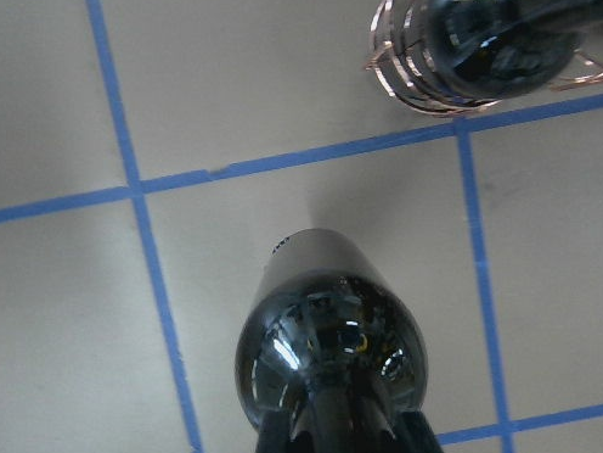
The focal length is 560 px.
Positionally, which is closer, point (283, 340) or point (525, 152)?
point (283, 340)

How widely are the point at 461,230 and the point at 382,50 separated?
14.4cm

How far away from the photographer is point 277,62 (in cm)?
40.1

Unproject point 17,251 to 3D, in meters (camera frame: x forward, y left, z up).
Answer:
(0.420, 0.212, -0.019)

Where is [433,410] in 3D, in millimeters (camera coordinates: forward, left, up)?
(439, -104, -145)

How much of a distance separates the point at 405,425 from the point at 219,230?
29.5 centimetres

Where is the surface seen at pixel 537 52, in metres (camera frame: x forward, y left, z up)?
(0.231, -0.097, 0.071)

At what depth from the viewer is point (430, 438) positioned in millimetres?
133

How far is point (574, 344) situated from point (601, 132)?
0.16 meters

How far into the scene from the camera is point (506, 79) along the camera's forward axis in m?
0.24

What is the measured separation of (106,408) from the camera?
43.9cm

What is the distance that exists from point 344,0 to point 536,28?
21.2cm

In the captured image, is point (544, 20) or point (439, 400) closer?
point (544, 20)

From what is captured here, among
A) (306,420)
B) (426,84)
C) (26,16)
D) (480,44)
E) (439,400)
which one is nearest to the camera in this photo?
(306,420)

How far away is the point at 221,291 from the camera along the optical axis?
0.42 meters

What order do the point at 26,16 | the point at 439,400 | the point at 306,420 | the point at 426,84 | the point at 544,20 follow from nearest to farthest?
the point at 306,420, the point at 544,20, the point at 426,84, the point at 26,16, the point at 439,400

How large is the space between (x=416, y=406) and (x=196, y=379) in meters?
0.27

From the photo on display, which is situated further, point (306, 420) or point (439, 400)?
point (439, 400)

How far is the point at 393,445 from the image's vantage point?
13.5cm

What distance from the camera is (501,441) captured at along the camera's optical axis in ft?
1.45

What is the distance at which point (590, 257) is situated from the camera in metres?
0.42

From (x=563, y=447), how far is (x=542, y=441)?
0.058 ft

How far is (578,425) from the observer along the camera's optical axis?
0.44m
